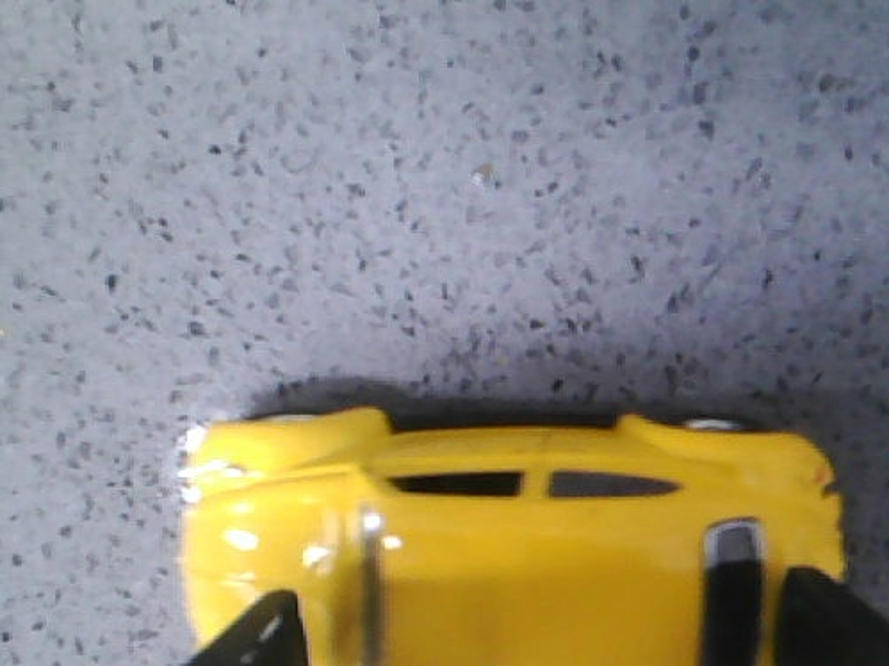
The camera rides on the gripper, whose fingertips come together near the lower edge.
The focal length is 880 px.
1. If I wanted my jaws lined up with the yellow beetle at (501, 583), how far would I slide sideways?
left 0.7 cm
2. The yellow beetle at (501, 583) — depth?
11.6 cm
